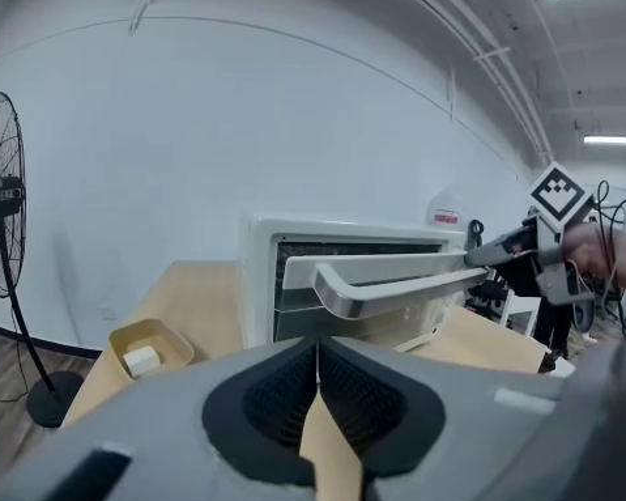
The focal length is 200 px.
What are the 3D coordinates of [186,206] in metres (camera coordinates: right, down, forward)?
(-0.634, -0.218, 0.876)

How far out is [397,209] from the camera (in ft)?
4.587

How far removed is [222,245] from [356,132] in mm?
1069

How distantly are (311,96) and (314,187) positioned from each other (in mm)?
567

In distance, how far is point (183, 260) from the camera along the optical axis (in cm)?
84.2

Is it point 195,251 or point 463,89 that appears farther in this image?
point 463,89

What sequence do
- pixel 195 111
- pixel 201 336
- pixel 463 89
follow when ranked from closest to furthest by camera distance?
pixel 201 336, pixel 195 111, pixel 463 89

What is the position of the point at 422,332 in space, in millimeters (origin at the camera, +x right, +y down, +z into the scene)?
(236, 180, 377)

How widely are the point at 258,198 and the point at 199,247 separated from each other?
40.4 centimetres

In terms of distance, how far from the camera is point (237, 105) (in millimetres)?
855

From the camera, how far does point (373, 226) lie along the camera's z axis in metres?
0.248

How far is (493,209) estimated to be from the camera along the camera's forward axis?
7.006 feet

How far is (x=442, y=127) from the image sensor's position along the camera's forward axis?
146.7 cm

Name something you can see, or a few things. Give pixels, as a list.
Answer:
- handle (401, 283)

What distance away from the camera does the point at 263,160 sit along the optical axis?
38.30 inches

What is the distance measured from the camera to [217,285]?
637 mm

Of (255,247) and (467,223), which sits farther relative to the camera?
(467,223)

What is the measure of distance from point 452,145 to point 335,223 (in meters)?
2.156
